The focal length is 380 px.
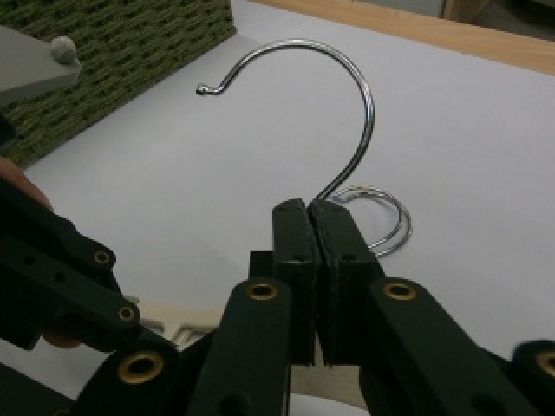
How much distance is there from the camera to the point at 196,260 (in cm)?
22.9

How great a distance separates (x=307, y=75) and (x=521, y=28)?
1.55 metres

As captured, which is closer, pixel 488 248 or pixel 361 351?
pixel 361 351

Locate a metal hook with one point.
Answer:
(370, 110)

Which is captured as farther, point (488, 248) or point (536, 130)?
point (536, 130)

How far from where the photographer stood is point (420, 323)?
6.0 cm

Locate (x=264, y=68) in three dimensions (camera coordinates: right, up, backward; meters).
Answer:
(-0.012, 0.133, -0.357)

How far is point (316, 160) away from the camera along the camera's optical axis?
272 mm

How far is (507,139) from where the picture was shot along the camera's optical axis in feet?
0.87

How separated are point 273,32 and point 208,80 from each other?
10.2 cm

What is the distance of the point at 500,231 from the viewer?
0.22 meters

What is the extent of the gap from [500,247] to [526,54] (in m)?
0.25

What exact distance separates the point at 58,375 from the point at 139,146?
0.18 metres

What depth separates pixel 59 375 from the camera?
0.19 metres

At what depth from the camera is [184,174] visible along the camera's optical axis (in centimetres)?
27.8

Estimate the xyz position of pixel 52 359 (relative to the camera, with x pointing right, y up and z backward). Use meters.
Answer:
(-0.119, -0.081, -0.198)

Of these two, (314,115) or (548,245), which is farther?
(314,115)

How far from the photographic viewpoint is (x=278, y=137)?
292 millimetres
